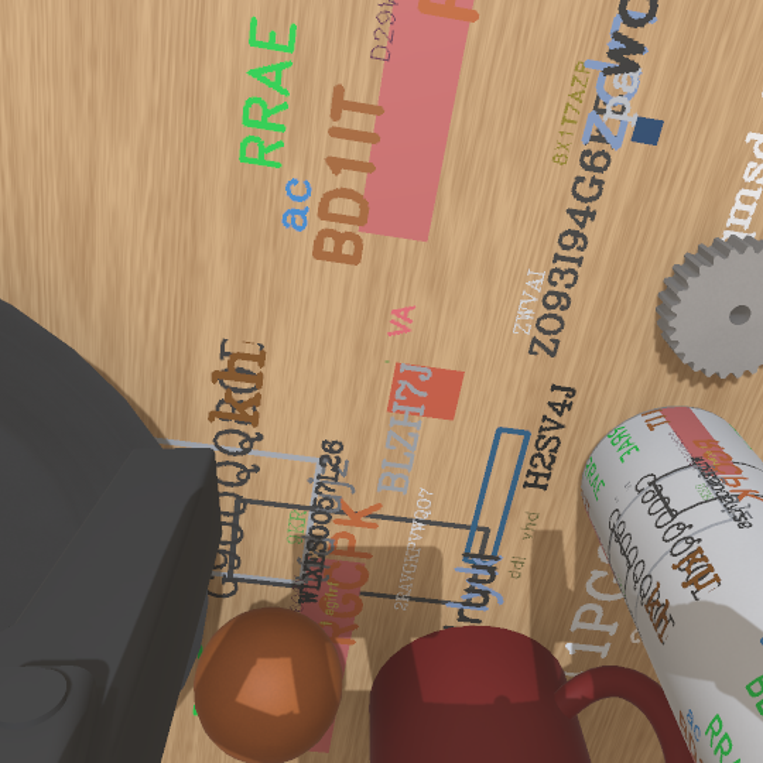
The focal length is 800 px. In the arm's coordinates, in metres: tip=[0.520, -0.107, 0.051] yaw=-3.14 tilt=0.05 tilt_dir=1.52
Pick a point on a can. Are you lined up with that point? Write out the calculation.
Can: at (732, 598)
Spot straight below the gripper: (419, 192)
Gap right in the image ≈ 0.065 m
Gap up in the image ≈ -0.069 m
Image right, in the arm's axes = (cos(yaw), sin(yaw)) = (cos(-3.14), sin(-3.14)) = (-1.000, -0.002)
Image up, in the arm's axes = (-sin(yaw), cos(yaw)) = (0.002, -1.000)
Move = gap right × image right + gap up × image up = 0.065 × (-1.000, -0.002) + (-0.069) × (0.002, -1.000) = (-0.065, 0.069) m
Target = tip + move = (0.520, -0.107) + (-0.065, 0.069) = (0.455, -0.038) m
Length of the move = √((-0.065)² + 0.069²) = 0.095 m
Lined up (within 0.02 m)? 0.095 ≥ 0.02, so no
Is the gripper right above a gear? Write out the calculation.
Gear: at (734, 305)
Spot straight below the gripper: (419, 192)
Gap right in the image ≈ 0.088 m
Gap up in the image ≈ -0.029 m
Image right, in the arm's axes = (cos(yaw), sin(yaw)) = (cos(-3.14), sin(-3.14)) = (-1.000, -0.002)
Image up, in the arm's axes = (-sin(yaw), cos(yaw)) = (0.002, -1.000)
Move = gap right × image right + gap up × image up = 0.088 × (-1.000, -0.002) + (-0.029) × (0.002, -1.000) = (-0.088, 0.029) m
Target = tip + move = (0.520, -0.107) + (-0.088, 0.029) = (0.432, -0.078) m
Length of the move = √((-0.088)² + 0.029²) = 0.093 m
Lined up (within 0.02 m)? 0.093 ≥ 0.02, so no
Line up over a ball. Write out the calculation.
Ball: at (267, 685)
Spot straight below the gripper: (419, 192)
Gap right in the image ≈ -0.044 m
Gap up in the image ≈ -0.139 m
Image right, in the arm's axes = (cos(yaw), sin(yaw)) = (cos(-3.14), sin(-3.14)) = (-1.000, -0.002)
Image up, in the arm's axes = (-sin(yaw), cos(yaw)) = (0.002, -1.000)
Move = gap right × image right + gap up × image up = -0.044 × (-1.000, -0.002) + (-0.139) × (0.002, -1.000) = (0.044, 0.139) m
Target = tip + move = (0.520, -0.107) + (0.044, 0.139) = (0.564, 0.032) m
Length of the move = √(0.044² + 0.139²) = 0.146 m
Lined up before moving (within 0.02 m)? 0.146 ≥ 0.02, so no
